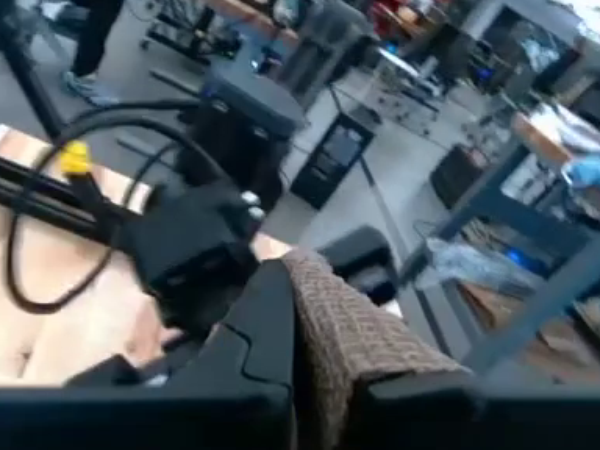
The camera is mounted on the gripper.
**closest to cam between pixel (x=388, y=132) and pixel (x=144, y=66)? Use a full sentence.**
When pixel (x=388, y=132) and pixel (x=144, y=66) are compared by distance to the camera, the closer is pixel (x=144, y=66).

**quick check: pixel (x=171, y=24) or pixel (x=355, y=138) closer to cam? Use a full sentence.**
In the comparison between pixel (x=171, y=24) and pixel (x=355, y=138), the closer to the camera is pixel (x=355, y=138).

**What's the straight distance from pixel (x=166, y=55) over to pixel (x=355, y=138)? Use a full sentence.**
The distance separating pixel (x=166, y=55) and pixel (x=355, y=138) is roughly 1.54 m.

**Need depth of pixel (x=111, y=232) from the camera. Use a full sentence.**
The distance between the lens and pixel (x=111, y=232) is 0.67 m.

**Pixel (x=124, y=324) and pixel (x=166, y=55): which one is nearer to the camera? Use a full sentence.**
Between pixel (x=124, y=324) and pixel (x=166, y=55), the one closer to the camera is pixel (x=124, y=324).

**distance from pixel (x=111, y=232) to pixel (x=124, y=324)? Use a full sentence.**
Measured point to point, pixel (x=111, y=232) and pixel (x=124, y=324) are 0.14 m apart.

